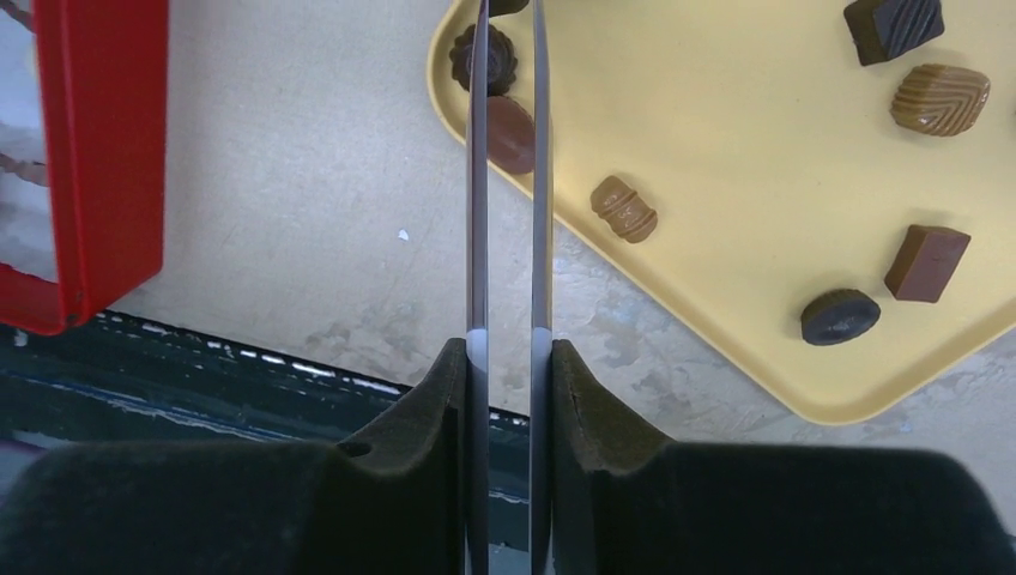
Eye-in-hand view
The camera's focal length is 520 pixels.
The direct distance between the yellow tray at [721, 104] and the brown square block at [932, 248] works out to 121 millimetres.
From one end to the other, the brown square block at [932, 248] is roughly 37 millimetres.
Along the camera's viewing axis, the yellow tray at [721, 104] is 231 millimetres out.
